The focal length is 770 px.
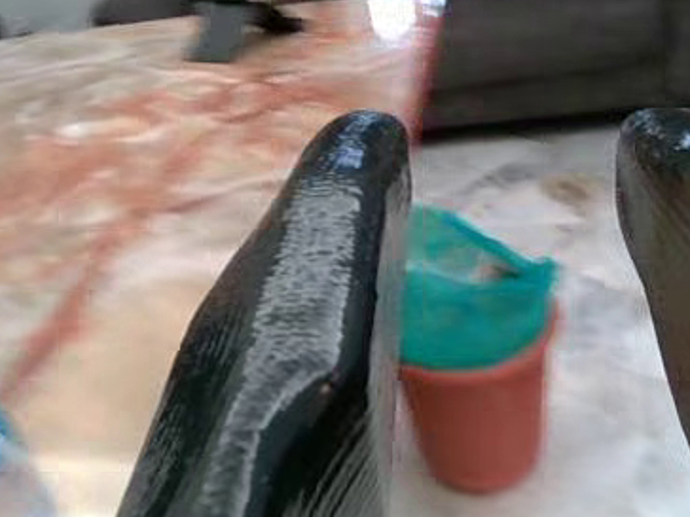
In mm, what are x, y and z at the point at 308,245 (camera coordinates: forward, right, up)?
(64, -3, 1)

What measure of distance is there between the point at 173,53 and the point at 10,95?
6.29 inches

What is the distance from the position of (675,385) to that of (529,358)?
0.942 metres

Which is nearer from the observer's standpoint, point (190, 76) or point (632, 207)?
point (632, 207)

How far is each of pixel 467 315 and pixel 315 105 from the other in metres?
0.477

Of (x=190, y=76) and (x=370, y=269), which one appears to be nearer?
(x=370, y=269)

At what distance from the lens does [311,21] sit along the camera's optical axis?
837 mm

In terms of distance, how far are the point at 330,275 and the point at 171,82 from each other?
0.688m

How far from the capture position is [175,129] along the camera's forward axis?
586mm

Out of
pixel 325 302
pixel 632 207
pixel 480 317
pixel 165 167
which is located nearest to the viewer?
pixel 325 302

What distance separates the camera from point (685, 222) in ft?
0.236

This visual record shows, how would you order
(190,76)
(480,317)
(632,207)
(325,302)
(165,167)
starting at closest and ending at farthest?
(325,302)
(632,207)
(165,167)
(190,76)
(480,317)

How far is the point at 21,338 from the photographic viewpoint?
0.368m

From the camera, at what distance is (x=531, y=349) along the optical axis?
99.1 centimetres

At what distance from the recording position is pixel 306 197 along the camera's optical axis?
7.0 cm

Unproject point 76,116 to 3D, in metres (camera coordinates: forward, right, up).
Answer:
(0.662, -0.224, 0.121)

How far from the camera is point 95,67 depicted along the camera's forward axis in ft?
2.678

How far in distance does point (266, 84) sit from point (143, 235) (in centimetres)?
26.0

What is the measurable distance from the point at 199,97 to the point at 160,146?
0.357ft

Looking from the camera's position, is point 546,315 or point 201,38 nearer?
point 201,38

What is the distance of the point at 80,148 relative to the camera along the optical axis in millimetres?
584

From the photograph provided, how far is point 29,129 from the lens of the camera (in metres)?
0.651

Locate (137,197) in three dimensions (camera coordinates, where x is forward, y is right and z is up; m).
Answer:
(0.486, -0.127, 0.038)
